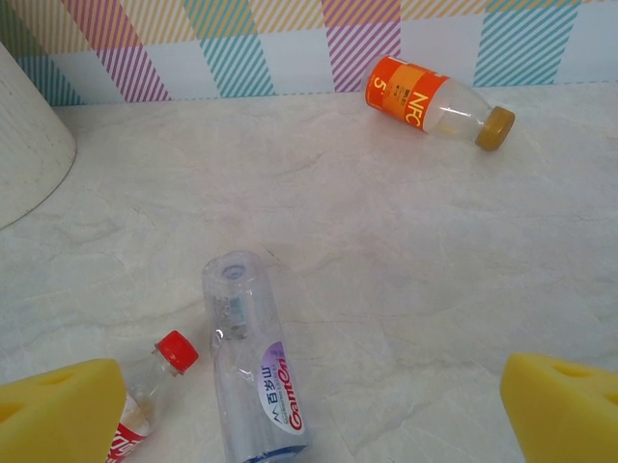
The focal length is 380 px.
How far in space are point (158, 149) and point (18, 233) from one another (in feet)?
0.65

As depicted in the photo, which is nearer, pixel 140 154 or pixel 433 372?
pixel 433 372

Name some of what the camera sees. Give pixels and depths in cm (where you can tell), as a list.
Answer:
- red-capped bottle (159, 387): 31.1 cm
- orange bottle (410, 96): 38.8 cm
- clear bottle (253, 370)

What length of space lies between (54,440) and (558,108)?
0.49 m

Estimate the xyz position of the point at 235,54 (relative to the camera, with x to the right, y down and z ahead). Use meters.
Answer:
(-0.093, -0.240, 0.506)

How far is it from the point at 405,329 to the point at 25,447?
271 millimetres

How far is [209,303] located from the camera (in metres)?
0.30

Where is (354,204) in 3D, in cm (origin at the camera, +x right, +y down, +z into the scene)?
(5.1, -2.9, 38.4)

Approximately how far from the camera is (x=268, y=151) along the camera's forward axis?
1.500ft

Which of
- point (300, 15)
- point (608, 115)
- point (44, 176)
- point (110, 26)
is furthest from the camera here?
point (110, 26)

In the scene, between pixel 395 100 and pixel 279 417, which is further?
pixel 395 100

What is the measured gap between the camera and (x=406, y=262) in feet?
1.09

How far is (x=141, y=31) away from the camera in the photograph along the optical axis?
0.51 m

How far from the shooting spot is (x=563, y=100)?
410mm

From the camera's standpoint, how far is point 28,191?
1.531ft

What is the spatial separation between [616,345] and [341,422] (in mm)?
200

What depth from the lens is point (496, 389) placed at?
10.32 inches

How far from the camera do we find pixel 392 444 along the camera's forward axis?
25.5cm
